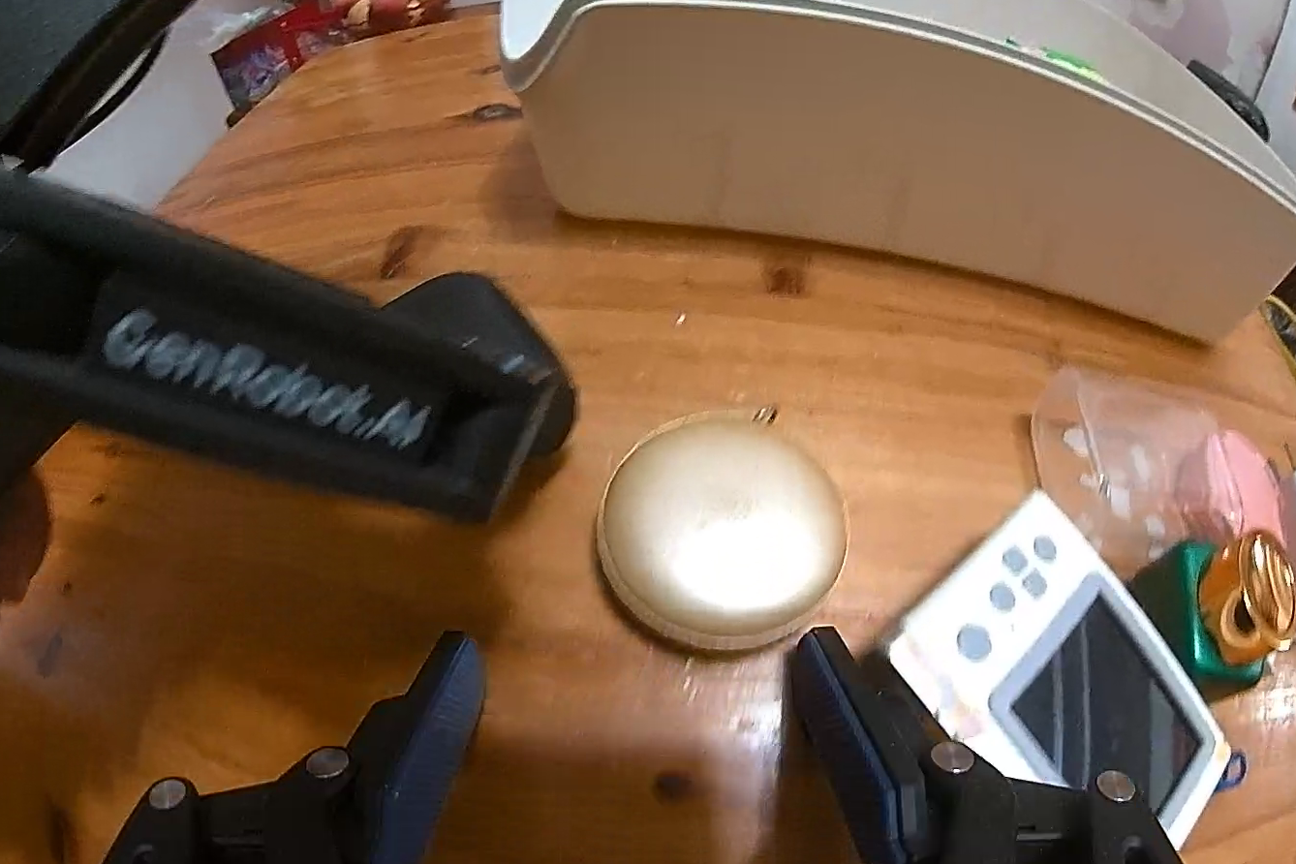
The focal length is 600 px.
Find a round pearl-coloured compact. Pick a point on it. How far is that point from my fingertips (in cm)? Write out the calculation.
Where the fingertips would meet: pixel (646, 650), depth ≈ 12.9 cm
Round pearl-coloured compact: pixel (721, 528), depth ≈ 11.6 cm
Ahead = object depth − fingertip depth = 11.6 − 12.9 = -1.3 cm
Right of the fingertips ≈ 1.4 cm
Down from the fingertips ≈ -2.8 cm
Straight-line distance = √(ahead² + right² + down²) = √((-1.3)² + 1.4² + (-2.8)²) = 3.4 cm
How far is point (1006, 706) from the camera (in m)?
0.088
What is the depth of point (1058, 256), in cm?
15.0
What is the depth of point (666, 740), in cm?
11.2
